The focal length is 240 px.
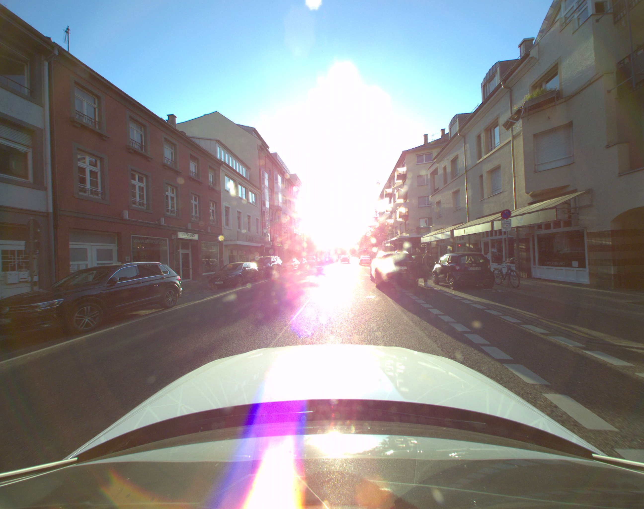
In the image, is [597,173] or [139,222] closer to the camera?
[597,173]

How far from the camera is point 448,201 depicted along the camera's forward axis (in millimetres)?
21504

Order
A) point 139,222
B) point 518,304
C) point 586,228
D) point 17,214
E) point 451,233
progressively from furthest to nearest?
1. point 451,233
2. point 139,222
3. point 586,228
4. point 17,214
5. point 518,304

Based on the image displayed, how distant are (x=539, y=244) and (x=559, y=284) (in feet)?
9.90

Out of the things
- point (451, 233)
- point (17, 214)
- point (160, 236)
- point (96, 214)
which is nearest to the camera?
point (17, 214)

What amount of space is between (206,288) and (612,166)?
61.2 feet

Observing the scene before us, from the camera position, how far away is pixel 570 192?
10073 millimetres

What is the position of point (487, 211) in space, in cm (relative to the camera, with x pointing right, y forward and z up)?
(1043, 1559, 266)

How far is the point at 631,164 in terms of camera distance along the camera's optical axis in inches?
338

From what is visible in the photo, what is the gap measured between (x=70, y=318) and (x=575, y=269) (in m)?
16.8

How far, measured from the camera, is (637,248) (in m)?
8.51

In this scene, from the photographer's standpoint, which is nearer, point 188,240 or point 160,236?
point 160,236

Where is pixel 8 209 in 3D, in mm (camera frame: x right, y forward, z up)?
(-10277, 7791, 1391)

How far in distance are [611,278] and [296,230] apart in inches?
1765

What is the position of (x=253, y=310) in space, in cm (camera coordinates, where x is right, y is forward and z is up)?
(-213, 705, -166)

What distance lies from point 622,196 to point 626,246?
6.31 ft

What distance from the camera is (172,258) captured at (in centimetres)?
1495

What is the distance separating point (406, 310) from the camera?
6.56 m

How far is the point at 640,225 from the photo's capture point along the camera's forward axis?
27.9 feet

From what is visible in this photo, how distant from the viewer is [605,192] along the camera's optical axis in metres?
8.48

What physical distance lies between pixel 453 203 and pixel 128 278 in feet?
72.3

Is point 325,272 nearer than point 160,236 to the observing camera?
No

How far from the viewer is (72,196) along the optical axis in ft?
31.8
